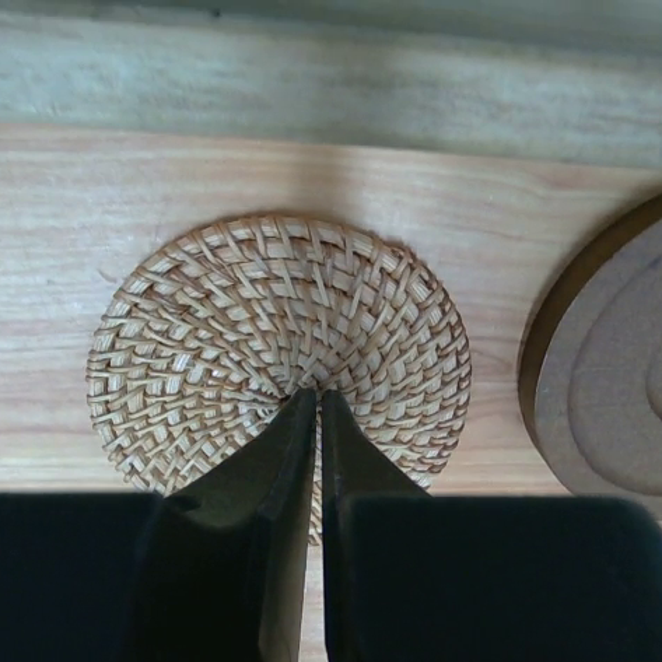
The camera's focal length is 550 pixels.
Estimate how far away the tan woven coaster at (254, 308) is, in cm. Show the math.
Real span: about 10.3 cm
Edges: (88, 359), (468, 346)
Span in pixels = sqrt((468 - 88)^2 + (359 - 346)^2) = 380 px
Distance from the camera = focal length * real span / span in pixels = 550 * 10.3 / 380 = 14.9 cm
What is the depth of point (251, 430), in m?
0.155
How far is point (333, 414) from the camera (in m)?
0.121
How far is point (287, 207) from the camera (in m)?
0.134
